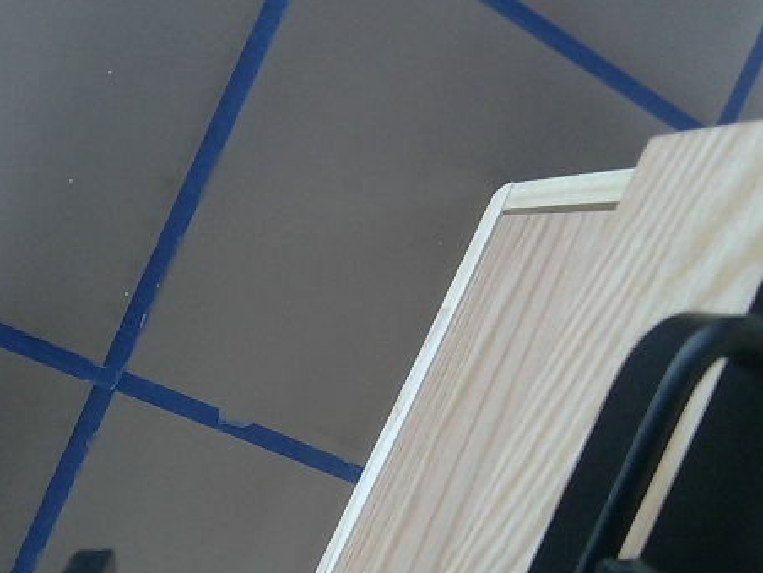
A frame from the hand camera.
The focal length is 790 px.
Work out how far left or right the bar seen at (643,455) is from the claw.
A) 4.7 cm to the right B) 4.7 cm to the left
A) 4.7 cm to the right

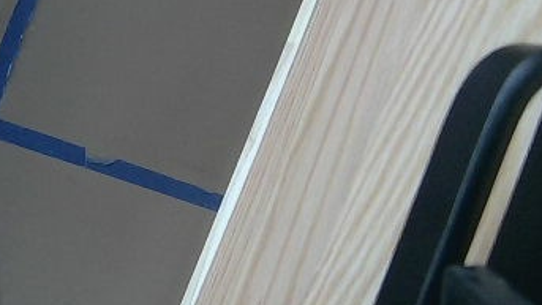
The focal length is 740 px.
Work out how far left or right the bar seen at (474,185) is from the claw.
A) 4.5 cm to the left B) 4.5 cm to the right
B) 4.5 cm to the right

